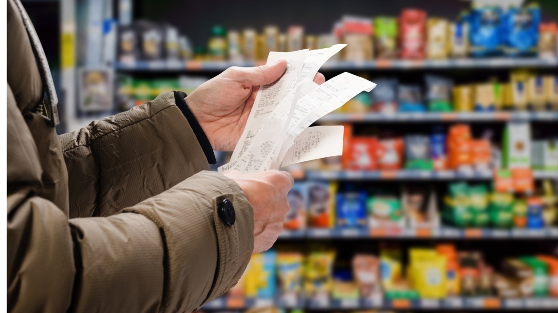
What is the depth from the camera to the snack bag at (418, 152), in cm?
273.6
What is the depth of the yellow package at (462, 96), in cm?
270.7
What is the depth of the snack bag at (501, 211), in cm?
266.8
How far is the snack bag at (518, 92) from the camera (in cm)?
266.4
